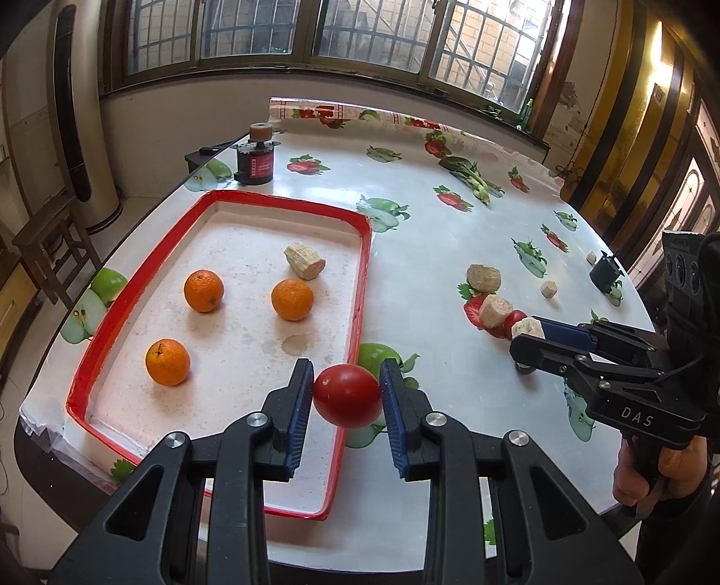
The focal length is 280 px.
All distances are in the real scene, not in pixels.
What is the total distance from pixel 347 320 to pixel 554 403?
24.3cm

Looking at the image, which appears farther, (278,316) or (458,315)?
(458,315)

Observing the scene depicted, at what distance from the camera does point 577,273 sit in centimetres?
42.8

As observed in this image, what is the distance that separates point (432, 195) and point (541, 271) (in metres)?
0.233

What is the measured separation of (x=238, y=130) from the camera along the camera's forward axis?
124.6 cm

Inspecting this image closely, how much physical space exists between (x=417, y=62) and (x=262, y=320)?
1.561m

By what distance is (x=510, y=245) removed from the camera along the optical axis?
1.365ft

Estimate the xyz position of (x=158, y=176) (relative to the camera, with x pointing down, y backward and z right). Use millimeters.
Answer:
(-795, -1401, -1347)

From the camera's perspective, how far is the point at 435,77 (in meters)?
1.104

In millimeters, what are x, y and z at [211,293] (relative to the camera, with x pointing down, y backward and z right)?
(1, -208, -122)

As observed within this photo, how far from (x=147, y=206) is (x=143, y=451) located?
2000mm

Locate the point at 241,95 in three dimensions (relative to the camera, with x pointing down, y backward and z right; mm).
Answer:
(-1035, -1091, -602)

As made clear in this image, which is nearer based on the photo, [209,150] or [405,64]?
[209,150]

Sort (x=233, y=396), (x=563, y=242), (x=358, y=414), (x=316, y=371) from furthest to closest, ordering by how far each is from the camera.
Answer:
(x=563, y=242), (x=316, y=371), (x=233, y=396), (x=358, y=414)

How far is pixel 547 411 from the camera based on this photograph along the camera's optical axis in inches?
8.77

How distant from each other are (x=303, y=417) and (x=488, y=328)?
0.824 feet

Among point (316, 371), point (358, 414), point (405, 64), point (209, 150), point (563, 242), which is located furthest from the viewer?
point (405, 64)

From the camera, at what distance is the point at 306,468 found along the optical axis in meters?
0.159

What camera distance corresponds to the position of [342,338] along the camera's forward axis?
23.6 cm

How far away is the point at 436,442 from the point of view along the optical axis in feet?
0.239

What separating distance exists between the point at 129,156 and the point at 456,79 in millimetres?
2124

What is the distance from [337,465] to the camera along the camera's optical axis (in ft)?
0.466

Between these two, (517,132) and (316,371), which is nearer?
(316,371)
